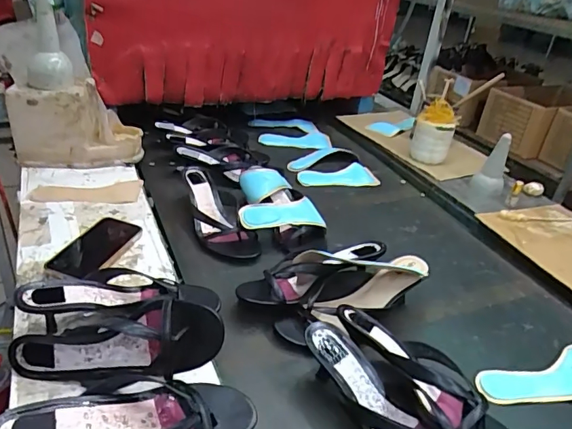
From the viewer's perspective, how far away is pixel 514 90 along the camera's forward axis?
8.173 feet

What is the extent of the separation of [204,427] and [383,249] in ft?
1.356

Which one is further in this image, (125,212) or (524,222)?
(524,222)

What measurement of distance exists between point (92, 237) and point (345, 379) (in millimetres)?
914

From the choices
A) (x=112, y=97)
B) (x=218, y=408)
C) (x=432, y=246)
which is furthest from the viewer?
(x=112, y=97)

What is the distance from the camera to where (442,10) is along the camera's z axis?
57.94 inches

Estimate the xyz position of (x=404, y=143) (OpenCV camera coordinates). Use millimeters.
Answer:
(345, -208, 1396)

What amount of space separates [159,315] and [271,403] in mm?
177

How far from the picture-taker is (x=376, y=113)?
151.2 cm

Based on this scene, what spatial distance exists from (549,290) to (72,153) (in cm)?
94.3

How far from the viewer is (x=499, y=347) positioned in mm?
703

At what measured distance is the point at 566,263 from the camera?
88.6 centimetres

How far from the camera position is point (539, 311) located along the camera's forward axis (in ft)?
2.595

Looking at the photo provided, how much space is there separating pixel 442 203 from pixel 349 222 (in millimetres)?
262

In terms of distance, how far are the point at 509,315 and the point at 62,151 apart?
0.886 meters

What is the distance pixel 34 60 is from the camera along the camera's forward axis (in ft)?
2.942

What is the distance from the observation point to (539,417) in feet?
1.998

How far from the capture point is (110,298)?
61.6cm

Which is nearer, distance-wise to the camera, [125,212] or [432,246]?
[125,212]

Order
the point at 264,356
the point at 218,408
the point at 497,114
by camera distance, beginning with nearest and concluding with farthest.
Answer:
the point at 218,408, the point at 264,356, the point at 497,114

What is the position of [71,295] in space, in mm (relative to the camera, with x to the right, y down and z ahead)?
(-276, 104, 586)

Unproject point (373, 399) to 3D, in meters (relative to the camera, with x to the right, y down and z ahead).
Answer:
(0.103, 0.219, 0.560)

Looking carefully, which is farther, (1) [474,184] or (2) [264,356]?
(1) [474,184]
